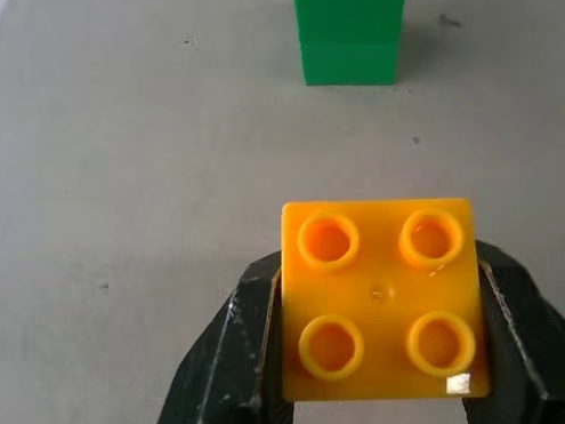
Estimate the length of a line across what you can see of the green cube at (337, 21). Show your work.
Real size ~ 3.0 cm
Edge pixels: (297, 21), (401, 21)
Size in the image = 401 - 297 = 104 px
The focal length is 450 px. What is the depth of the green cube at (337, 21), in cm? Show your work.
Depth = focal length * real size / size in the image = 450 * 3.0 / 104 = 13.0 cm
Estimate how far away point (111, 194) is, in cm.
13.9
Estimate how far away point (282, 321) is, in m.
0.07
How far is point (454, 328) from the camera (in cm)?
7.0
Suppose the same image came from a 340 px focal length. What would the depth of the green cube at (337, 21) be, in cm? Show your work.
Depth = focal length * real size / size in the image = 340 * 3.0 / 104 = 9.8 cm
